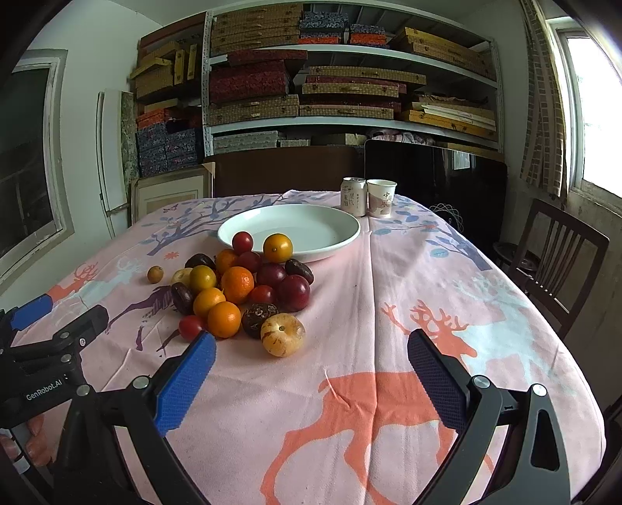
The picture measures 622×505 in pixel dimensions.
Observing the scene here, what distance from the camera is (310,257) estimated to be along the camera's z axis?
1.092 feet

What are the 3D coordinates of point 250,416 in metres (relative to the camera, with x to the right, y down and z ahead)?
(-0.047, 0.114, 0.152)

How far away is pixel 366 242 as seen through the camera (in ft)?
1.405

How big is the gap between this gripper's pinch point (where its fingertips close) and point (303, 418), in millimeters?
81

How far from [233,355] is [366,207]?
45.5cm

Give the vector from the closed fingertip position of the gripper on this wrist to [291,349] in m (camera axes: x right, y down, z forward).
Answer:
(-0.020, 0.037, 0.073)

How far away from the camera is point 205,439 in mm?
129

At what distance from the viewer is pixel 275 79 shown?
0.951m

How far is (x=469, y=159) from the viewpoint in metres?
1.061

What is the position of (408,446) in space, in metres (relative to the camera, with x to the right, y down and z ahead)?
(0.068, 0.129, 0.124)

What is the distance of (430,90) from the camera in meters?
1.229

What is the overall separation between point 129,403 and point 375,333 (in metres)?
0.222

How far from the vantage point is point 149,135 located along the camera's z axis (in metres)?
1.186

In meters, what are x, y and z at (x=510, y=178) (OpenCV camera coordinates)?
(1.255, -0.553, 1.061)

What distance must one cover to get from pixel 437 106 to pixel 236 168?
1.223 metres

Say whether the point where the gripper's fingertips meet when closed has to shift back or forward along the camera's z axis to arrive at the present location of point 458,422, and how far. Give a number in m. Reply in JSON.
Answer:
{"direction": "back", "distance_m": 0.074}

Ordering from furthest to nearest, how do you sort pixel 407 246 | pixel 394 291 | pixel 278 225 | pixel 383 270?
pixel 278 225 → pixel 407 246 → pixel 383 270 → pixel 394 291

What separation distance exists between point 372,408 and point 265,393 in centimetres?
8.6

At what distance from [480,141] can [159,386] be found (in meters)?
1.731

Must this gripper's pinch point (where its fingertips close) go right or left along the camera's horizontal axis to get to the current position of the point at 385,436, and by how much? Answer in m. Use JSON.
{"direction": "right", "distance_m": 0.051}

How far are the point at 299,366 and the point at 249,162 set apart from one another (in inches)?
50.65

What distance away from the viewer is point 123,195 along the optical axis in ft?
3.925

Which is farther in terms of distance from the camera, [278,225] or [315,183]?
[315,183]

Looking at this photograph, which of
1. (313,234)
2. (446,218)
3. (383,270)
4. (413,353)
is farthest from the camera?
(446,218)

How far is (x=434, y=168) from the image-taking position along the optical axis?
43.75 inches

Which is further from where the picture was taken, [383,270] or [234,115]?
[234,115]

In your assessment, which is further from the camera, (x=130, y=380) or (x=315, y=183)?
(x=315, y=183)
